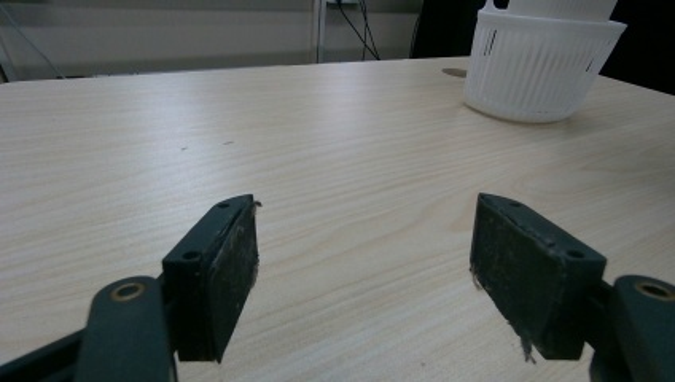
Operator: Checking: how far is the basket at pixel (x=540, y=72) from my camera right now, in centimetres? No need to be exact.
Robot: Estimated at 33 centimetres.
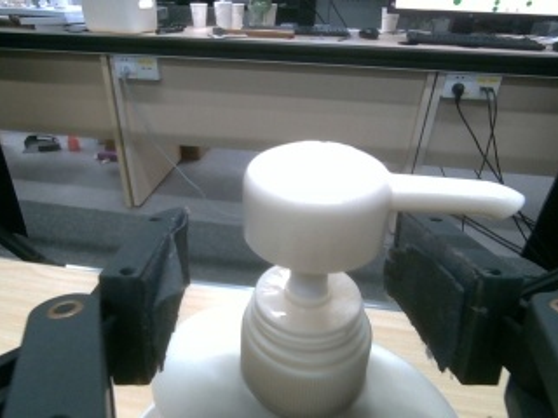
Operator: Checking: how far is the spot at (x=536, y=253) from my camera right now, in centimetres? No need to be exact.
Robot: Estimated at 126 centimetres.
